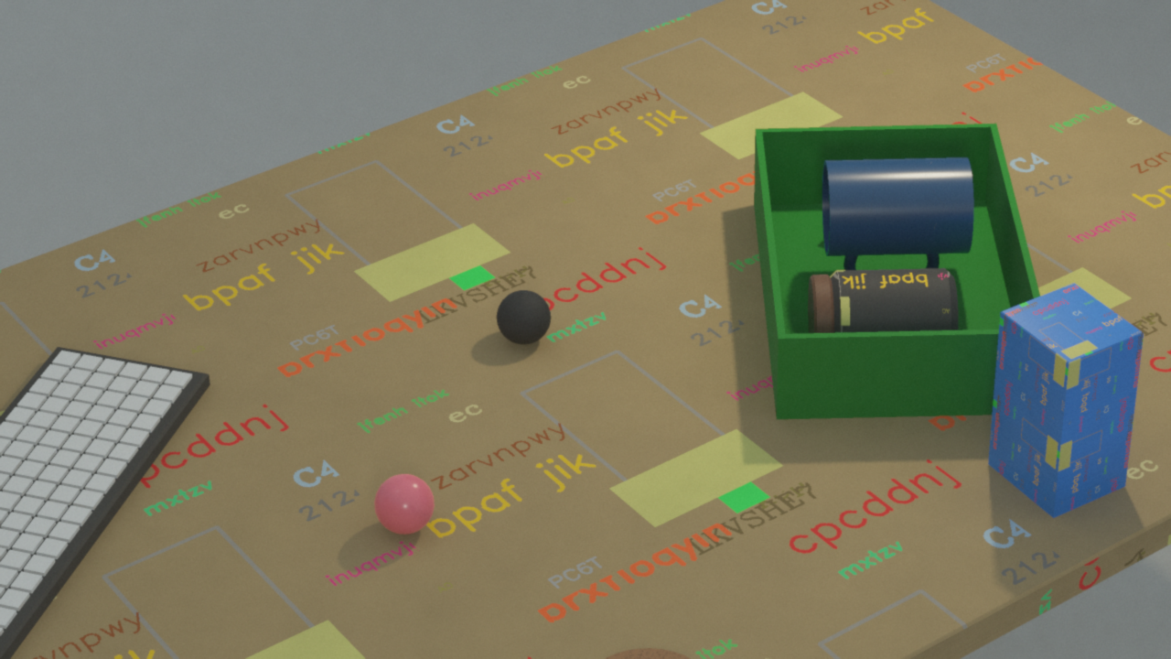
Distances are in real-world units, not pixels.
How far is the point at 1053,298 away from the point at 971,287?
252 mm

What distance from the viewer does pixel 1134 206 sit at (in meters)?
2.24

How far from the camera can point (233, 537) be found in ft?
6.27

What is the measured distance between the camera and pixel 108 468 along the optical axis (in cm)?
195.3

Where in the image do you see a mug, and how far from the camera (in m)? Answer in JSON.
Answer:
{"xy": [897, 208], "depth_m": 2.072}

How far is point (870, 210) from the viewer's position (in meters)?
2.07

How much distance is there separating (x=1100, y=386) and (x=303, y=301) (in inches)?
25.93

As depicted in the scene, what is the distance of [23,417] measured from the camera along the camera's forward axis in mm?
2006

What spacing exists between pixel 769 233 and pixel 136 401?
504mm

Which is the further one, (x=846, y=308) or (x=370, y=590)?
(x=846, y=308)

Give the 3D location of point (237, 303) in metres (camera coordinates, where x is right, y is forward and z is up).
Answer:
(-0.281, 2.153, 0.021)

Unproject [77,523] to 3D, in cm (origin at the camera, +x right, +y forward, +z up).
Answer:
(-36.2, 190.3, -13.8)

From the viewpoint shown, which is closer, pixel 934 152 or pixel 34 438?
pixel 34 438

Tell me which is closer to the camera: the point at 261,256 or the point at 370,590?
the point at 370,590

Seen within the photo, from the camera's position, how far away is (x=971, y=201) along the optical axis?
207.2cm

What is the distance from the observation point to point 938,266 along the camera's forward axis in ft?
6.97

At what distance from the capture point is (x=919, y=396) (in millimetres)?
1999

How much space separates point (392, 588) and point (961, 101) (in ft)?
2.64

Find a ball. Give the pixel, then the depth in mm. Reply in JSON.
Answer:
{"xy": [523, 317], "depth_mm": 2069}
